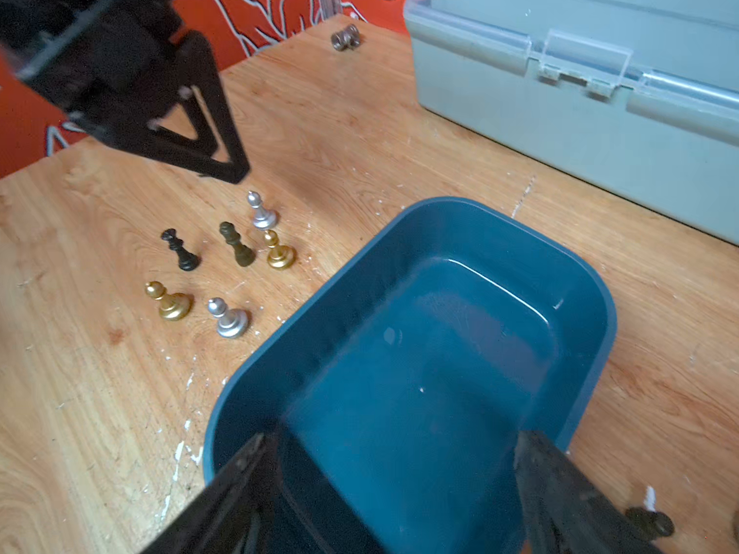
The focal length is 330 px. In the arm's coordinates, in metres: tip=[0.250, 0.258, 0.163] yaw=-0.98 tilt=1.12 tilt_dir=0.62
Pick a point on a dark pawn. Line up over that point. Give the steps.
Dark pawn: pixel (189, 261)
Where the gripper would land: (409, 496)
Gap right in the image ≈ -0.214 m
Gap up in the image ≈ 0.181 m
Image right, in the arm's axes = (cos(yaw), sin(yaw)) = (cos(-0.98), sin(-0.98)) = (0.557, -0.830)
Image up, in the arm's axes = (-sin(yaw), cos(yaw)) = (0.830, 0.557)
Move = gap right × image right + gap up × image up = -0.214 × (0.557, -0.830) + 0.181 × (0.830, 0.557) = (0.031, 0.278) m
New position = tip + move = (0.250, 0.258) + (0.031, 0.278) = (0.281, 0.536) m
Distance to move = √(0.031² + 0.278²) = 0.280 m
Lined up before the move (within 0.02 m)? 0.280 ≥ 0.02, so no
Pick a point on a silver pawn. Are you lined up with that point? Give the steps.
Silver pawn: pixel (232, 318)
Where the gripper would land: (409, 496)
Gap right in the image ≈ -0.149 m
Gap up in the image ≈ 0.118 m
Image right, in the arm's axes = (cos(yaw), sin(yaw)) = (cos(-0.98), sin(-0.98)) = (0.557, -0.830)
Image up, in the arm's axes = (-sin(yaw), cos(yaw)) = (0.830, 0.557)
Move = gap right × image right + gap up × image up = -0.149 × (0.557, -0.830) + 0.118 × (0.830, 0.557) = (0.015, 0.189) m
New position = tip + move = (0.250, 0.258) + (0.015, 0.189) = (0.265, 0.447) m
Distance to move = √(0.015² + 0.189²) = 0.190 m
Lined up (within 0.02 m)? 0.190 ≥ 0.02, so no
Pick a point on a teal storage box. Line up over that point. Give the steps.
Teal storage box: pixel (694, 92)
Where the gripper would land: (409, 496)
Gap right in the image ≈ 0.221 m
Gap up in the image ≈ 0.229 m
Image right, in the arm's axes = (cos(yaw), sin(yaw)) = (cos(-0.98), sin(-0.98)) = (0.557, -0.830)
Image up, in the arm's axes = (-sin(yaw), cos(yaw)) = (0.830, 0.557)
Move = gap right × image right + gap up × image up = 0.221 × (0.557, -0.830) + 0.229 × (0.830, 0.557) = (0.313, -0.056) m
New position = tip + move = (0.250, 0.258) + (0.313, -0.056) = (0.563, 0.202) m
Distance to move = √(0.313² + (-0.056)²) = 0.318 m
Lined up before the move (within 0.02 m)? 0.318 ≥ 0.02, so no
